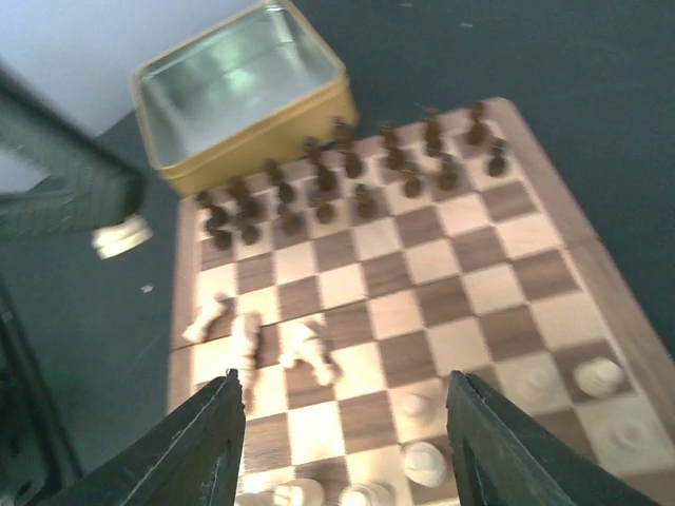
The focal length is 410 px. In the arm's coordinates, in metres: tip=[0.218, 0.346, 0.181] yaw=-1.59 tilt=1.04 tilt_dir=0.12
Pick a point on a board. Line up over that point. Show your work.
Board: pixel (488, 278)
Where the gripper would land: (405, 460)
Gap right in the picture: about 0.058 m
Gap up in the picture: about 0.101 m
Picture right, in the arm's axes = (cos(yaw), sin(yaw)) = (cos(-1.59), sin(-1.59)) = (-0.019, -1.000)
Picture up, in the arm's axes = (-sin(yaw), cos(yaw)) = (1.000, -0.019)
Move = gap right * picture right + gap up * picture up = 0.058 * (-0.019, -1.000) + 0.101 * (1.000, -0.019) = (0.100, -0.060) m
New position = tip + move = (0.218, 0.346) + (0.100, -0.060) = (0.318, 0.286) m
Distance to move = sqrt(0.100^2 + (-0.060)^2) = 0.117 m
Lined up to begin with (within 0.02 m)? 0.117 >= 0.02, so no
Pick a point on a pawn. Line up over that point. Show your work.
Pawn: pixel (446, 179)
Where the gripper would land: (405, 460)
Gap right in the picture: about 0.044 m
Gap up in the picture: about 0.176 m
Picture right, in the arm's axes = (cos(yaw), sin(yaw)) = (cos(-1.59), sin(-1.59)) = (-0.019, -1.000)
Picture up, in the arm's axes = (-sin(yaw), cos(yaw)) = (1.000, -0.019)
Move = gap right * picture right + gap up * picture up = 0.044 * (-0.019, -1.000) + 0.176 * (1.000, -0.019) = (0.175, -0.047) m
New position = tip + move = (0.218, 0.346) + (0.175, -0.047) = (0.393, 0.299) m
Distance to move = sqrt(0.175^2 + (-0.047)^2) = 0.181 m
Lined up to begin with (within 0.02 m)? 0.181 >= 0.02, so no
